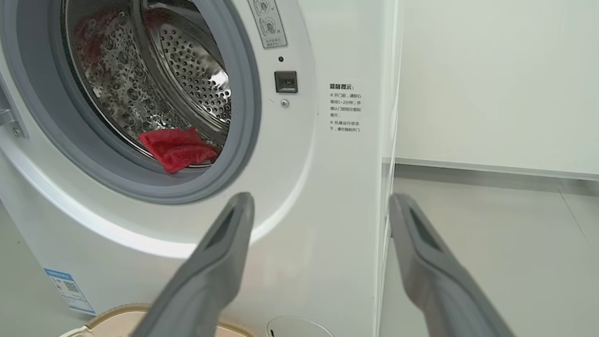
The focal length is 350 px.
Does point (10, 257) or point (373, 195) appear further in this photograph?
point (10, 257)

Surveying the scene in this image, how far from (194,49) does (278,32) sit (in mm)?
473

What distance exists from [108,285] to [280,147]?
401 mm

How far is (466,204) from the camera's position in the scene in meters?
0.88

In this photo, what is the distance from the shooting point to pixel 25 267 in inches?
31.30

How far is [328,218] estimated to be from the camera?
36.8 cm

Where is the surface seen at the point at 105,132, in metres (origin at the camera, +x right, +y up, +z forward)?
(-0.277, 0.051, 0.496)

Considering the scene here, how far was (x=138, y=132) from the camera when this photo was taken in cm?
55.3

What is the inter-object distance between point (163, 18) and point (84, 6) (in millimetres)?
213

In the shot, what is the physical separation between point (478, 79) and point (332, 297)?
2.125ft

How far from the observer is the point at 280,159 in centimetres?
36.8

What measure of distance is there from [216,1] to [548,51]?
2.477 ft

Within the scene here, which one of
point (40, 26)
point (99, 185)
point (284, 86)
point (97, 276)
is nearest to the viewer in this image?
point (284, 86)

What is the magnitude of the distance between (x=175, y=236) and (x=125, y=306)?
13.3cm

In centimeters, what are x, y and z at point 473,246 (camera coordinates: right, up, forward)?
(38.4, -17.3, 75.4)

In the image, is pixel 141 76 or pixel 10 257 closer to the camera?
pixel 141 76

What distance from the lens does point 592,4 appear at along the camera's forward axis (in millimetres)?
663

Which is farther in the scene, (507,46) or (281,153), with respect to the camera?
(507,46)

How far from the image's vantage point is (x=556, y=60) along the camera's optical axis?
2.405 ft

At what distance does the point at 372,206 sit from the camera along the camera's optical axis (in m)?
0.35

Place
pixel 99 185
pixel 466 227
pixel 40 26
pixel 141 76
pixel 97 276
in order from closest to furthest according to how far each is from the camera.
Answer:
pixel 40 26 → pixel 99 185 → pixel 97 276 → pixel 141 76 → pixel 466 227

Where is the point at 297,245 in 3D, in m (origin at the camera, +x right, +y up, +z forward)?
(-0.002, -0.089, 0.399)

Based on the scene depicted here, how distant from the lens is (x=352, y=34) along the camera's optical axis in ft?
0.89
